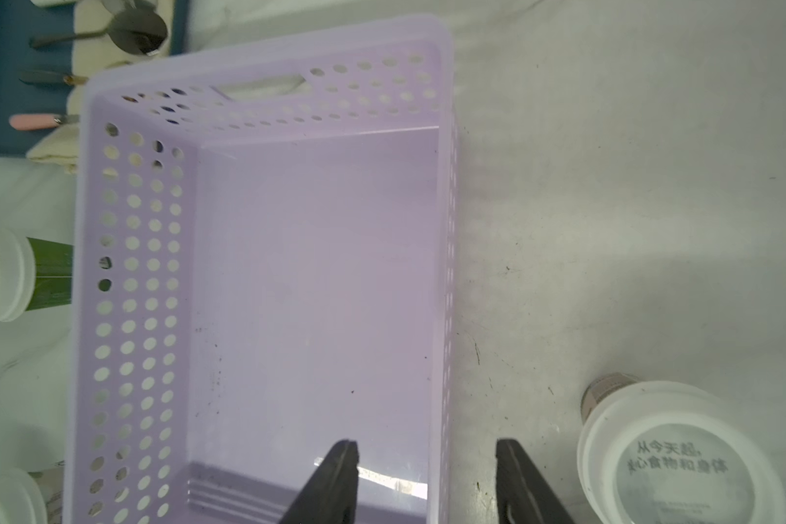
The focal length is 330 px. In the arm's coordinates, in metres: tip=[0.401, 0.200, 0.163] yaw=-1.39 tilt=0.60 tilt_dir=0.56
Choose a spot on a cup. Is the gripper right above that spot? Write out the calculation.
Cup: pixel (681, 472)
Spot straight below the gripper: (476, 368)
Offset right in the image: about 0.094 m
Offset up in the image: about -0.025 m
Image right, in the arm's axes = (cos(yaw), sin(yaw)) = (cos(-1.39), sin(-1.39)) = (0.180, -0.984)
Image up, in the arm's axes = (-sin(yaw), cos(yaw)) = (0.984, 0.180)
Move = offset right * image right + offset up * image up = 0.094 * (0.180, -0.984) + (-0.025) * (0.984, 0.180) = (-0.008, -0.097) m
Goal = tip + move = (0.401, 0.200) + (-0.008, -0.097) = (0.393, 0.103) m
Length of the move = sqrt((-0.008)^2 + (-0.097)^2) = 0.097 m
Lined up (within 0.02 m)? 0.097 >= 0.02, so no
